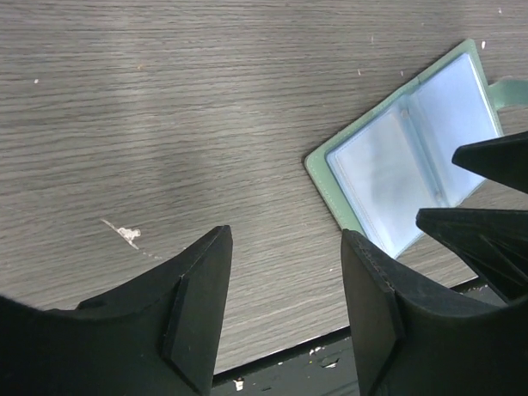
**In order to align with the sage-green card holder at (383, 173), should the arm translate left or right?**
right

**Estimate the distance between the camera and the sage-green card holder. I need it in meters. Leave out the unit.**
0.249

